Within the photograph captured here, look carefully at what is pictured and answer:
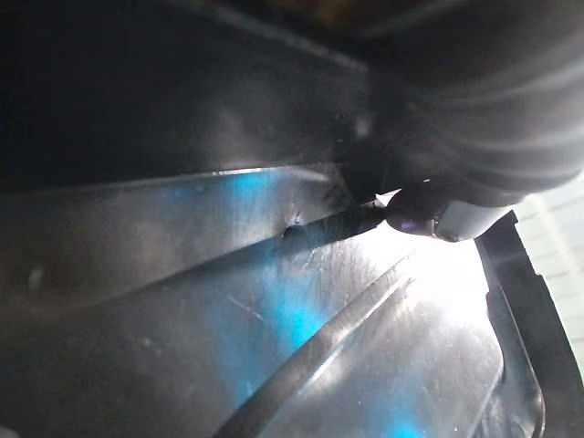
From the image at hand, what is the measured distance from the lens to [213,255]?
0.201 ft

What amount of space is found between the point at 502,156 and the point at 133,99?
0.225 ft

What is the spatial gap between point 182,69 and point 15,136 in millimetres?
24

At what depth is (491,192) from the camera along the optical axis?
0.070m

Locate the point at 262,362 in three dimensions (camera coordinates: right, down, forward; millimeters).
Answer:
(-9, 31, 63)

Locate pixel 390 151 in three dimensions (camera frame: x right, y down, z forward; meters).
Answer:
(0.027, -0.023, 0.084)

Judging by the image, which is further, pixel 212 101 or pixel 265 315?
pixel 265 315

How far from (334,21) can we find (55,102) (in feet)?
0.122

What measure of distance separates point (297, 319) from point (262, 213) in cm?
2.9

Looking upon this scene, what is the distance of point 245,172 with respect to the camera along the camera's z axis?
0.070 m

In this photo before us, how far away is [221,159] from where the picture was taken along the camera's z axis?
0.059 m

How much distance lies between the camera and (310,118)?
0.057 metres

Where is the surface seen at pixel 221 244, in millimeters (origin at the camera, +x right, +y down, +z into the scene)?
(-18, 4, 63)

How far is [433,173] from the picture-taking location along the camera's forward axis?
7.6cm

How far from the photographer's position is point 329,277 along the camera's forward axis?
0.268 ft

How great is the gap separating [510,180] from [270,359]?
69 millimetres

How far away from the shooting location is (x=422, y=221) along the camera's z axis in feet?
0.286

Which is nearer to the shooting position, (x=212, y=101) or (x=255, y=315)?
(x=212, y=101)

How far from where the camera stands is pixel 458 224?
0.082 metres

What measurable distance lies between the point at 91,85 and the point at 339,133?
0.065m
